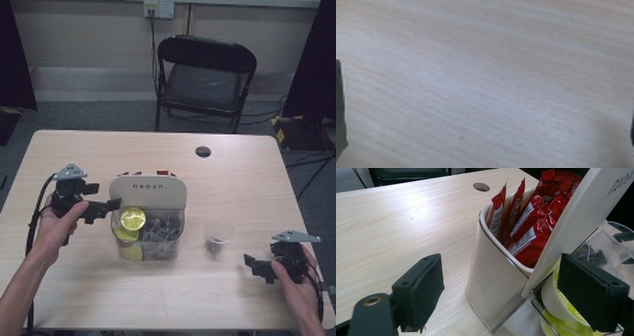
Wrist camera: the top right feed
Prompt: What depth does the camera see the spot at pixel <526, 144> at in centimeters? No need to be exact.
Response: 12

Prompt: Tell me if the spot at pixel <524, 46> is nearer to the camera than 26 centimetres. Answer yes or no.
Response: Yes.

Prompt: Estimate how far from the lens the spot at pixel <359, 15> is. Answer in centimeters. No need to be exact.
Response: 14

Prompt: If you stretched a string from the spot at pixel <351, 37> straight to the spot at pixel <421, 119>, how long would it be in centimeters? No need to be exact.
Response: 4

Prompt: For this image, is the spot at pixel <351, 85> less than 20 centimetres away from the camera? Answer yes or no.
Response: Yes.

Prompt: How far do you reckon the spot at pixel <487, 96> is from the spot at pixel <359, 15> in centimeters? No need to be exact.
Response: 6

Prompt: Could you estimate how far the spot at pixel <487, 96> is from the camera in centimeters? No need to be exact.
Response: 12

